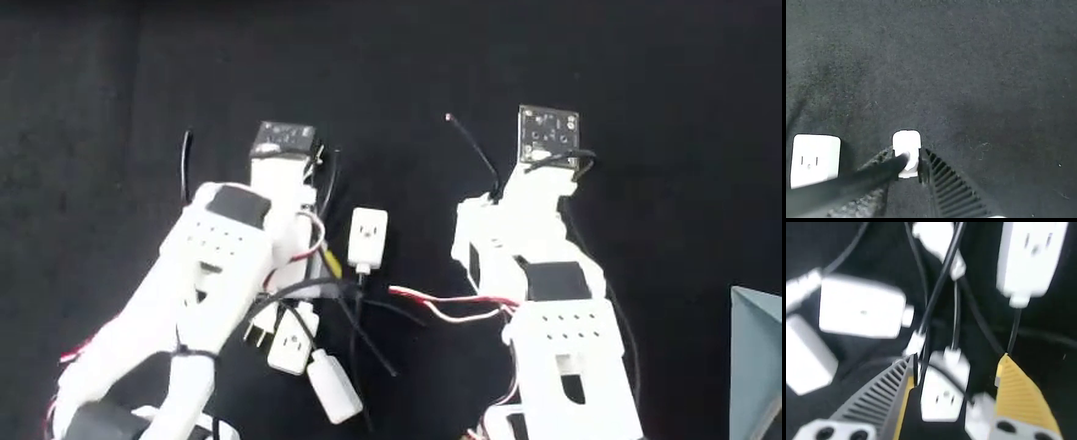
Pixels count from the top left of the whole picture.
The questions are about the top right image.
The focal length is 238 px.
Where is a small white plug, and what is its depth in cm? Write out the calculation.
Pixel: (905, 149)
Edges: (905, 129), (909, 177)
Size in pixels = √((909 − 905)² + (177 − 129)²) = 48 px
Actual size ≈ 2.5 cm
Depth = focal length × actual size / size in pixels = 238 × 2.5 / 48 = 12.4 cm
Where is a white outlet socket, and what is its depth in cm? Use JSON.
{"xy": [815, 160], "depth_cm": 17.7}
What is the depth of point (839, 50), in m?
0.211
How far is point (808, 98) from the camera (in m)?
0.207
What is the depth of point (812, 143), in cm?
18.0
